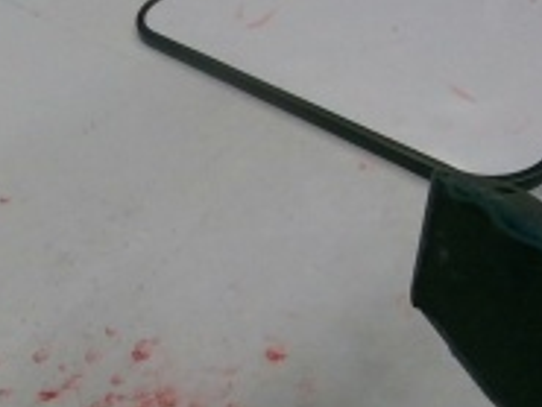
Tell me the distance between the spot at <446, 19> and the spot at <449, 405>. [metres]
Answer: 0.136m
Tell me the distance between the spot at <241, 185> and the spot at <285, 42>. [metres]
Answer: 0.065m
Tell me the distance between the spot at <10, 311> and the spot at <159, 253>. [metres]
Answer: 0.043m
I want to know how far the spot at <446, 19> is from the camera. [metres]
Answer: 0.225m
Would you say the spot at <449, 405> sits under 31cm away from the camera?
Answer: yep
